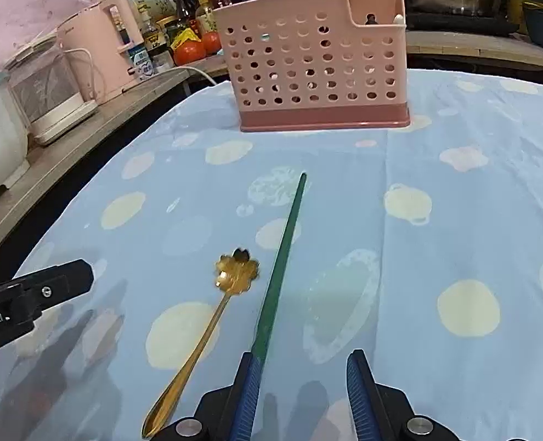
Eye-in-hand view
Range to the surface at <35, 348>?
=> 20 cm
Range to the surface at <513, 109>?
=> 31 cm
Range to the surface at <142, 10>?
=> 88 cm
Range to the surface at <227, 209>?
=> 26 cm
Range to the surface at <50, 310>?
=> 23 cm
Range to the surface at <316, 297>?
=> 18 cm
